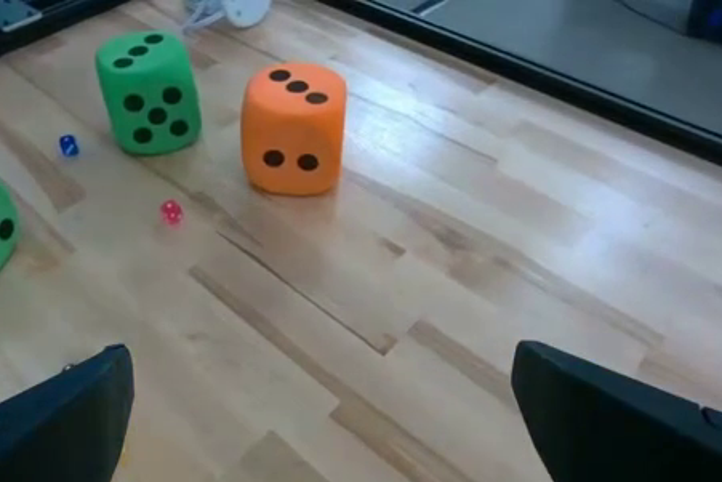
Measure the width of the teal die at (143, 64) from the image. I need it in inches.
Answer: roughly 3.0 inches
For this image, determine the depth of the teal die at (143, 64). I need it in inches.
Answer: roughly 17.0 inches
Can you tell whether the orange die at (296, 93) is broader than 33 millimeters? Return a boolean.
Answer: true
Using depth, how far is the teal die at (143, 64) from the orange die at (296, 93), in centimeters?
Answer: roughly 13.5 centimeters
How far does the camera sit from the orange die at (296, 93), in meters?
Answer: roughly 0.403 meters
